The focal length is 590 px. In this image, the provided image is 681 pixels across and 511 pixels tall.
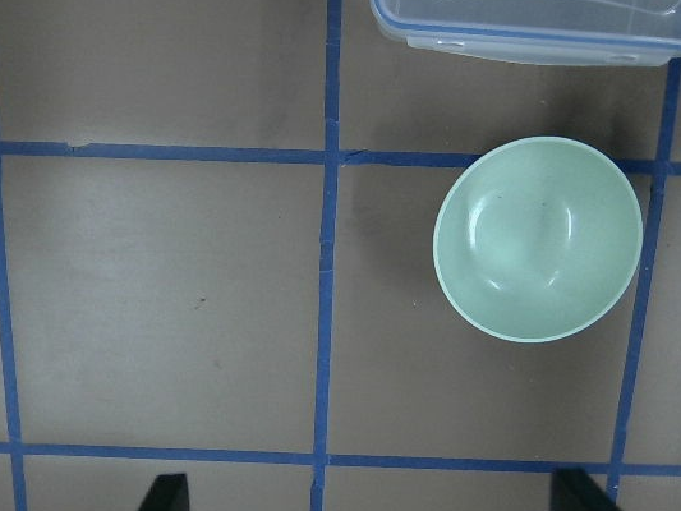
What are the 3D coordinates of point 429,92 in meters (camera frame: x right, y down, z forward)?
(0.063, -0.115, 0.424)

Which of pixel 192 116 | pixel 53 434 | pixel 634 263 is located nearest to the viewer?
pixel 634 263

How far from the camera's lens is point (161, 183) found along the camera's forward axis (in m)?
0.431

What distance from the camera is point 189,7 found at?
1.343 ft

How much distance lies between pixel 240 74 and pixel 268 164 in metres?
0.065

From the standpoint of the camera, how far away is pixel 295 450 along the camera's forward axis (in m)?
0.472

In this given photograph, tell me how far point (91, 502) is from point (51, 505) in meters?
0.033

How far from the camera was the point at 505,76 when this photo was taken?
42.3 cm

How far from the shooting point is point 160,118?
42.3 centimetres

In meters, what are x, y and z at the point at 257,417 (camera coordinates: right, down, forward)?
(-0.066, 0.128, 0.466)

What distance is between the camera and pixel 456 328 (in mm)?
457

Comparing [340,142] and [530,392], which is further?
[530,392]

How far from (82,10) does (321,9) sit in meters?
0.165

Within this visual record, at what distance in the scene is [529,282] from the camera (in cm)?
44.5

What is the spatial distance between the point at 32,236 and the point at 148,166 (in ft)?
0.339

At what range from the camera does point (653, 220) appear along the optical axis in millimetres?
444

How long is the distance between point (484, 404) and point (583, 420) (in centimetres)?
8.0

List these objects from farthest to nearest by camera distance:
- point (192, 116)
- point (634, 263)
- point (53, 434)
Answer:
point (53, 434), point (192, 116), point (634, 263)

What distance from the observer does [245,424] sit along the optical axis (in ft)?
1.534

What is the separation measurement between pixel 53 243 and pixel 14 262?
0.111ft

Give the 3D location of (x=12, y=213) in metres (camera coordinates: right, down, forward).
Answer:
(-0.242, -0.031, 0.432)

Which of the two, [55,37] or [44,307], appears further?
[44,307]
